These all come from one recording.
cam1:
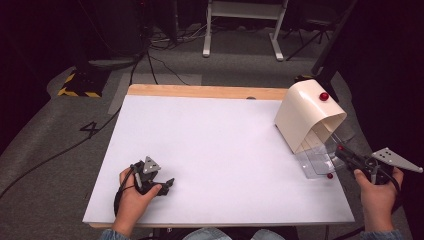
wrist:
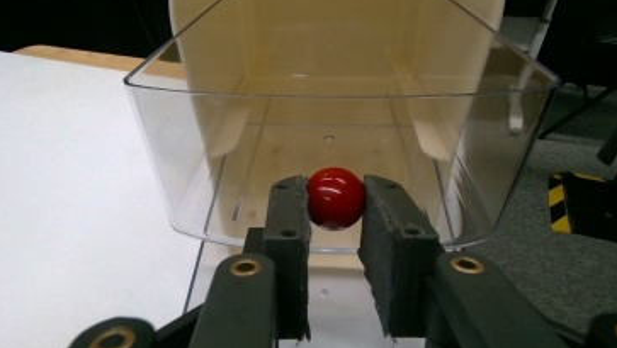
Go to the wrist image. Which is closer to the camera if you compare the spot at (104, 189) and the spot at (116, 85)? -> spot at (104, 189)
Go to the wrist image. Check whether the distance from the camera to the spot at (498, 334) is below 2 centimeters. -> no
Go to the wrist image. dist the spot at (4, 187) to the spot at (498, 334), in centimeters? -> 41.1
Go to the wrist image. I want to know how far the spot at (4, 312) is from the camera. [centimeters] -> 23.1
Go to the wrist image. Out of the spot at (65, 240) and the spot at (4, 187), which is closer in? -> spot at (65, 240)
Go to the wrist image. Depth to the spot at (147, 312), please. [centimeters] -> 23.1
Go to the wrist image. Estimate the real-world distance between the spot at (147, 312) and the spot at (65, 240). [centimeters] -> 10.5
